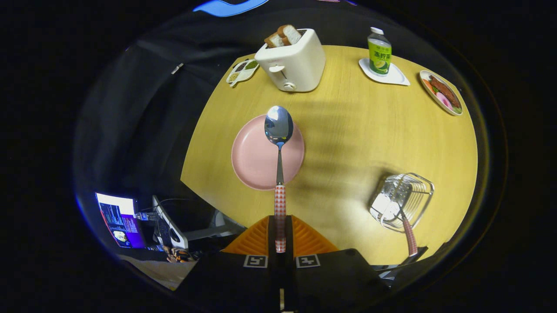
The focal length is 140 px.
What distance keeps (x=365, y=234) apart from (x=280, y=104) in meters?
0.442

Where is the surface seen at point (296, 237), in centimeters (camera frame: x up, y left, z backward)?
(-6.7, -1.1, -9.7)

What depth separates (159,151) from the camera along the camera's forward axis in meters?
0.717

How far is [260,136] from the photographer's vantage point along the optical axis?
15.04 inches

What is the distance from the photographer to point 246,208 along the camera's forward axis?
0.368 metres

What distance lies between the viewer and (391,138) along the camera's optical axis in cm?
24.7

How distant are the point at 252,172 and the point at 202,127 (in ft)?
1.199

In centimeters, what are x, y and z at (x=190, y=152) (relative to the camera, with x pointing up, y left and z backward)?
(4.7, 39.6, -52.9)

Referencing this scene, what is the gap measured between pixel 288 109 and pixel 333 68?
0.230 m

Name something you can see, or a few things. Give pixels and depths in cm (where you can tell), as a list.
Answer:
- bottle (379, 52)
- wire cutlery holder (402, 199)
- fork (407, 230)
- yellow worktop (348, 130): 29.3 cm
- pink plate (256, 158): 37.3 cm
- toaster (291, 61): 22.5 cm

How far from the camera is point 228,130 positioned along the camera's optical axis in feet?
1.472

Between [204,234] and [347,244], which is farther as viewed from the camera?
[204,234]

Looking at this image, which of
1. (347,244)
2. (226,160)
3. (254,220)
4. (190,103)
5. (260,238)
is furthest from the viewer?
(190,103)

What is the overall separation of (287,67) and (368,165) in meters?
0.302

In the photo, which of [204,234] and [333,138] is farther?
[204,234]

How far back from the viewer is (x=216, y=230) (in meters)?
1.226

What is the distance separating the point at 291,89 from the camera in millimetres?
338

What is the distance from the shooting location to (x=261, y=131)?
15.04 inches
